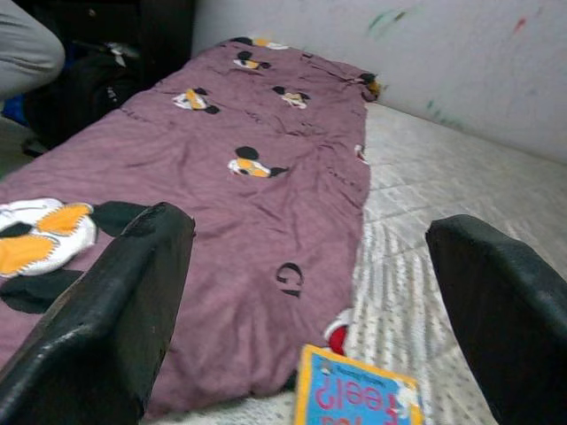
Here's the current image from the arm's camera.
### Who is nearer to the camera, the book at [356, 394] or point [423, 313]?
the book at [356, 394]

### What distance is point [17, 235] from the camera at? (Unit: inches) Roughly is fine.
19 inches

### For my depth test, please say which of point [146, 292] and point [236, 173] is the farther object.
point [236, 173]

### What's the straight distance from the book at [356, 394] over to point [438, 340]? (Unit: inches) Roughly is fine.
7 inches

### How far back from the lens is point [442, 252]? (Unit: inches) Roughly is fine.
4 inches

